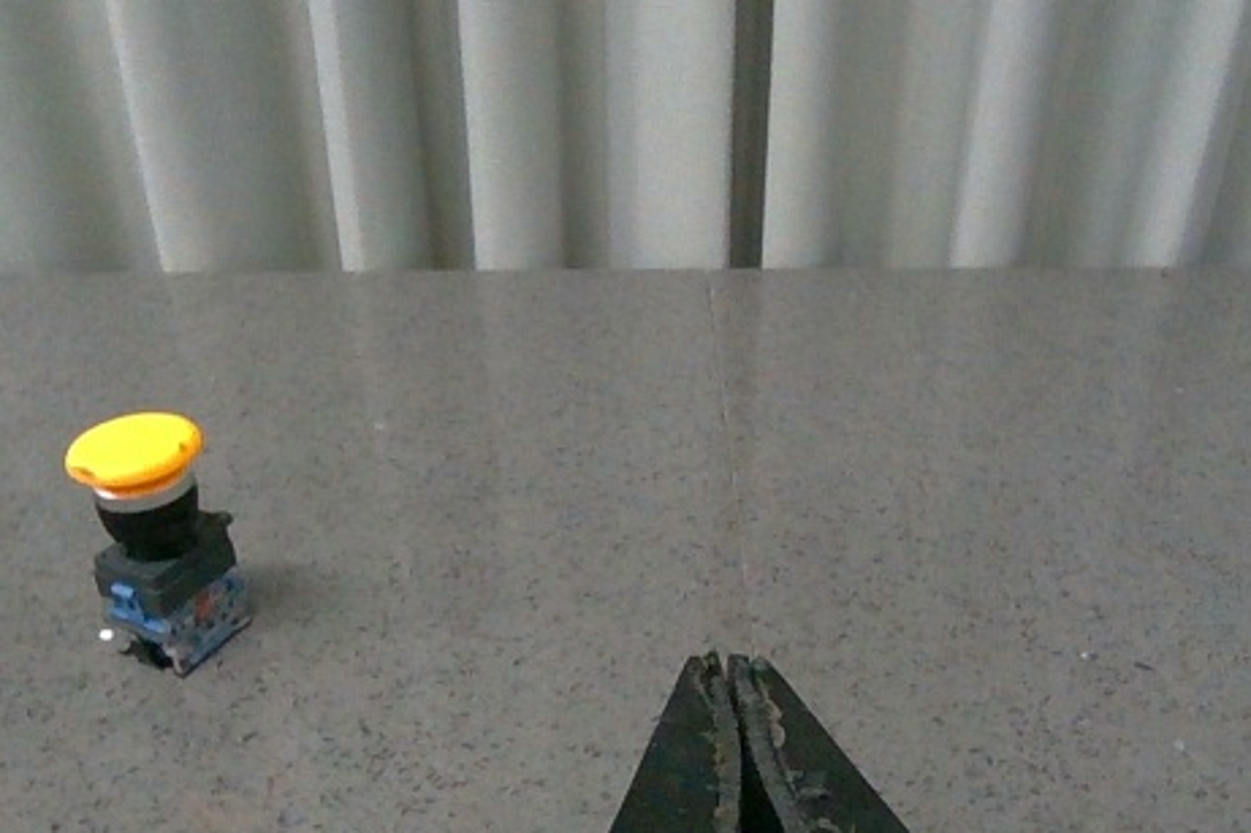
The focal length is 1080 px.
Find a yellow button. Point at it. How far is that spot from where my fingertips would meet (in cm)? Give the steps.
Where the fingertips would meet: pixel (685, 689), depth ≈ 10.0 cm
Yellow button: pixel (131, 454), depth ≈ 31.3 cm
Forward = object depth - fingertip depth = 31.3 - 10.0 = 21.3 cm
Right of the fingertips ≈ -14.4 cm
Down from the fingertips ≈ -2.0 cm
Total distance = sqrt(forward^2 + right^2 + down^2) = sqrt(21.3^2 + (-14.4)^2 + (-2.0)^2) = 25.8 cm
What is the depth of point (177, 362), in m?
0.55
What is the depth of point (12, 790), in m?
0.30
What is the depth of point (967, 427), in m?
0.48
